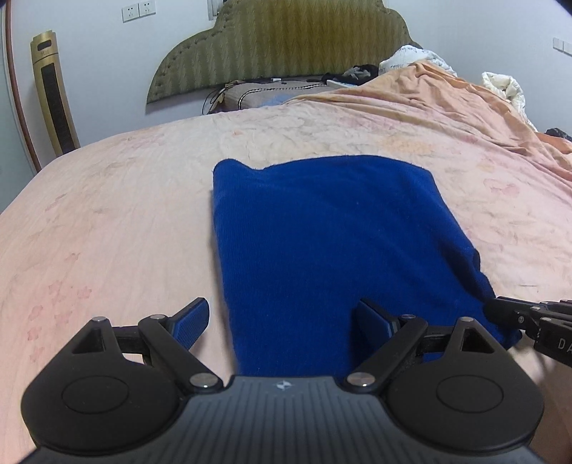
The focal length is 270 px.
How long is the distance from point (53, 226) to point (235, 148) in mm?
321

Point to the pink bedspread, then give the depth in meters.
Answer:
(107, 200), 0.329 meters

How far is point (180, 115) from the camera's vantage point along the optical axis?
1283 mm

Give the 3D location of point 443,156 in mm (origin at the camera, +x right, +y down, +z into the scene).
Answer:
(278, -138, 388)

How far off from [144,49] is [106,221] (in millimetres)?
1245

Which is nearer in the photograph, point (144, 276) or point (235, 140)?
point (144, 276)

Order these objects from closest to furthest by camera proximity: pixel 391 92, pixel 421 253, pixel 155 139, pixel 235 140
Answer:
pixel 421 253 → pixel 235 140 → pixel 155 139 → pixel 391 92

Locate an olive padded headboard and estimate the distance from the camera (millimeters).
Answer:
[286, 43], 1236 millimeters

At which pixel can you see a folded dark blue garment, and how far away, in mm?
[322, 228], 204 mm

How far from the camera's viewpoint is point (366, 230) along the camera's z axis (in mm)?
205

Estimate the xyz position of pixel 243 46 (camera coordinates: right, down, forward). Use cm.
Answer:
(-19.7, -101.3, 116.5)

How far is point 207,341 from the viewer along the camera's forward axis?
0.569 feet

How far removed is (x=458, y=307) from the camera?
14.0 centimetres

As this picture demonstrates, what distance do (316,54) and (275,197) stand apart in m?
1.56

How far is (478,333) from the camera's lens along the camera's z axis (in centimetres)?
7.0

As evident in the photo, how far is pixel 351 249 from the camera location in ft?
0.62

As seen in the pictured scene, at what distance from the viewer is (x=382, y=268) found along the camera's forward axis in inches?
6.98

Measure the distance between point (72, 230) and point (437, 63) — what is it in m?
1.19

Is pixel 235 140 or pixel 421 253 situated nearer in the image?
pixel 421 253

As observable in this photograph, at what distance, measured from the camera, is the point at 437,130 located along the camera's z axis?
47.8cm
